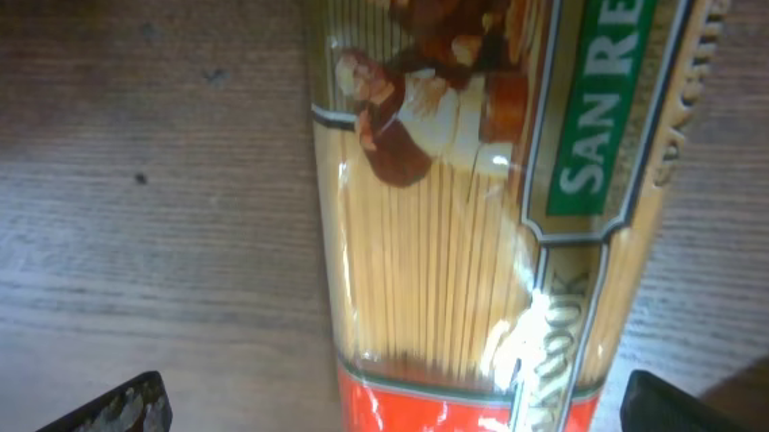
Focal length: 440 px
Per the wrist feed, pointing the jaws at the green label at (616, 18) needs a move up.
